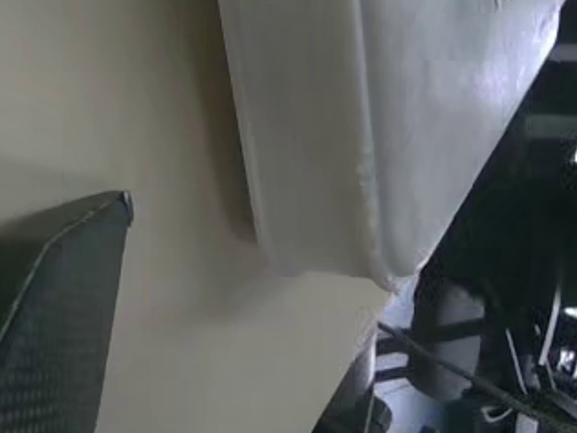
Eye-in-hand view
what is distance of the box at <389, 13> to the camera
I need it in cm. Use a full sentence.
In camera coordinates, the box at <389, 13> has a depth of 10cm.
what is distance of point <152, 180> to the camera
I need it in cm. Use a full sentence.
In camera coordinates, point <152, 180> has a depth of 11cm.
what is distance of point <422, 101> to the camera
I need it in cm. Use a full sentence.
In camera coordinates, point <422, 101> has a depth of 12cm.
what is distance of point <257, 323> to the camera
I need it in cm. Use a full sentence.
In camera coordinates, point <257, 323> has a depth of 15cm.
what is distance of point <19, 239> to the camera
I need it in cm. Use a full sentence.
In camera coordinates, point <19, 239> has a depth of 8cm.
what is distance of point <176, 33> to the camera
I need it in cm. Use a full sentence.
In camera coordinates, point <176, 33> has a depth of 11cm.
